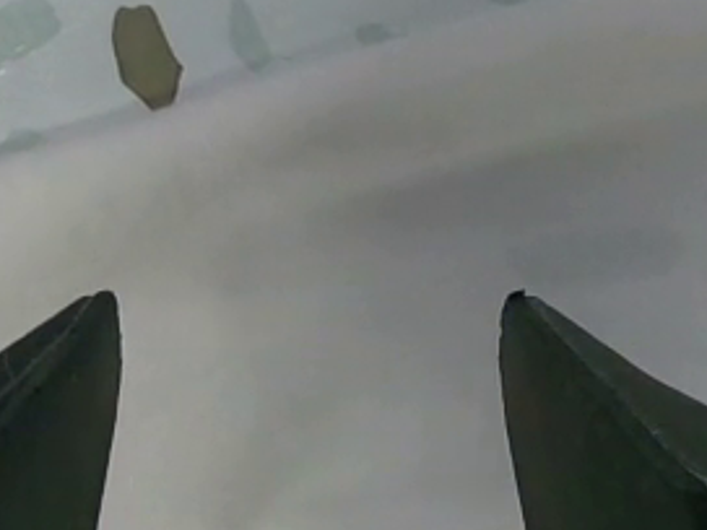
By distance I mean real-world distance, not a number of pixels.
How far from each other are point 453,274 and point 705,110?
53 millimetres

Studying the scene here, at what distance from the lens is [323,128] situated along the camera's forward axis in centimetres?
18.7

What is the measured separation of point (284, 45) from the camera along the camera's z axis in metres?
0.183

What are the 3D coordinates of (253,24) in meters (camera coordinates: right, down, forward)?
(-0.018, -0.044, 0.183)

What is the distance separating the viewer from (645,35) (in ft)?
0.566

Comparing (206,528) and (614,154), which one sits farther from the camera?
(206,528)

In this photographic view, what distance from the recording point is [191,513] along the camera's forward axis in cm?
22.0

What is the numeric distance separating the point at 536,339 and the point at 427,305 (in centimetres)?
6.9

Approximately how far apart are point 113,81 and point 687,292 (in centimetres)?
11.3

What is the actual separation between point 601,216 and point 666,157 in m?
0.015

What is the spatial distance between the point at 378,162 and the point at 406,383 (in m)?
0.044

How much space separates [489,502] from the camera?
0.680 ft

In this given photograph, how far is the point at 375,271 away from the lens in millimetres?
195

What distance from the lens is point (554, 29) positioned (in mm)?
175

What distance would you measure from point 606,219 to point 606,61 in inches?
1.12

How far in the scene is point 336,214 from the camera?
192 mm

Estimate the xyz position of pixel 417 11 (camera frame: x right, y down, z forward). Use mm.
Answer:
(11, -44, 177)

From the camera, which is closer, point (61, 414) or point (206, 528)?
point (61, 414)

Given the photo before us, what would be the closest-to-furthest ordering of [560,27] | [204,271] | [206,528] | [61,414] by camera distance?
1. [61,414]
2. [560,27]
3. [204,271]
4. [206,528]

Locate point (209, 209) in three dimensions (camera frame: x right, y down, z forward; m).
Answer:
(-0.028, -0.011, 0.196)

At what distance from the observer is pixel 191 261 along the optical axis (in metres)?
0.201

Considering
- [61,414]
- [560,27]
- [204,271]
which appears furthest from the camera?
[204,271]

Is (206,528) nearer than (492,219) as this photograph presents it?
No
